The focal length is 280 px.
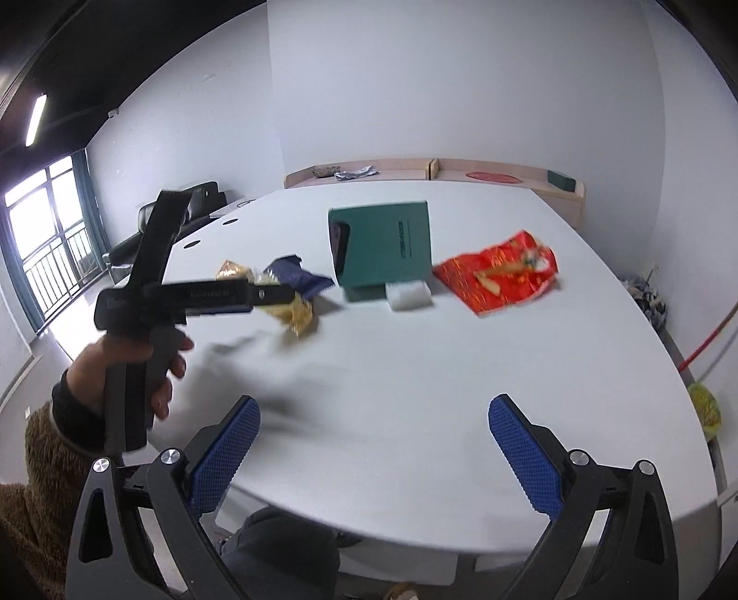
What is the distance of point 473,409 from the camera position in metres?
0.215

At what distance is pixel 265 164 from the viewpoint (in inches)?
78.28

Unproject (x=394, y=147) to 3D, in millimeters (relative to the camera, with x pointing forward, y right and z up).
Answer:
(1494, 136, 1037)

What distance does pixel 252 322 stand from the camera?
1.124 ft

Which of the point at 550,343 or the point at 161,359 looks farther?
the point at 550,343

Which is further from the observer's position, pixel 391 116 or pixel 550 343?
pixel 391 116

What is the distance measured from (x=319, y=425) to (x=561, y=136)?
1886mm

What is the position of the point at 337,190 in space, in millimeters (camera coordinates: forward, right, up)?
(1048, -136, 511)

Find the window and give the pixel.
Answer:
[51,236]

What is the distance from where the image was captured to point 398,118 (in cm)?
137.9

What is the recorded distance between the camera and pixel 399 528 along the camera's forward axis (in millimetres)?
142

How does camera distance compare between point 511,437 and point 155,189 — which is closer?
point 511,437

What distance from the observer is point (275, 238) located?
62.4cm

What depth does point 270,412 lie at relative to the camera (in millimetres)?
227

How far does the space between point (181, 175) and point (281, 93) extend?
63.40 inches

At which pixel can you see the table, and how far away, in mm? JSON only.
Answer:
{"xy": [415, 369], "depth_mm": 258}

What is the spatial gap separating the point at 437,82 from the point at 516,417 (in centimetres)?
179.5

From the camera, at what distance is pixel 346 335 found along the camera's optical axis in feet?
1.011

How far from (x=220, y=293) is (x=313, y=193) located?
1014 mm

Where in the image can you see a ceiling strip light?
(36,119)

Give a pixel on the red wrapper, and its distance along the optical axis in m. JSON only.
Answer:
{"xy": [498, 273], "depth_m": 0.375}
